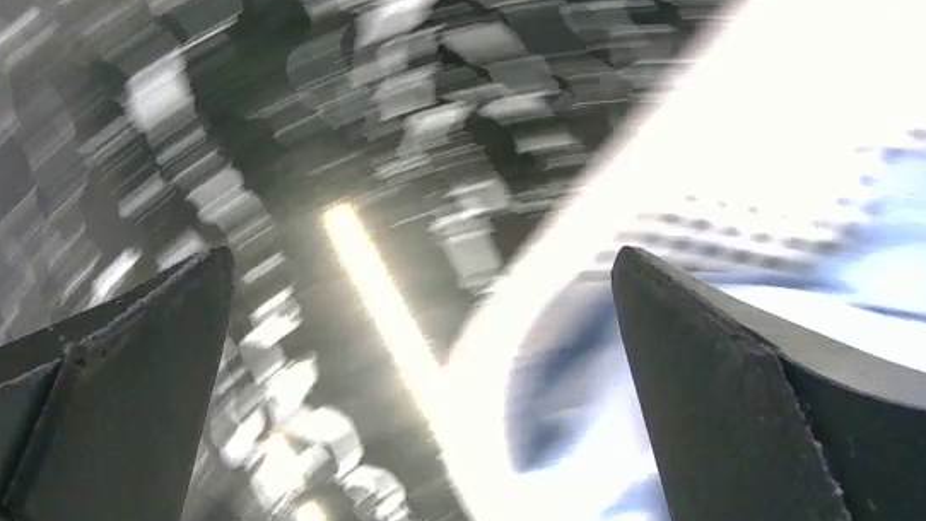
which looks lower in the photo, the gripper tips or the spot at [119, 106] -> the gripper tips
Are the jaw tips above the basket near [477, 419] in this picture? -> yes
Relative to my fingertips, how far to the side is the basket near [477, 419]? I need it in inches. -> right by 0.7 in
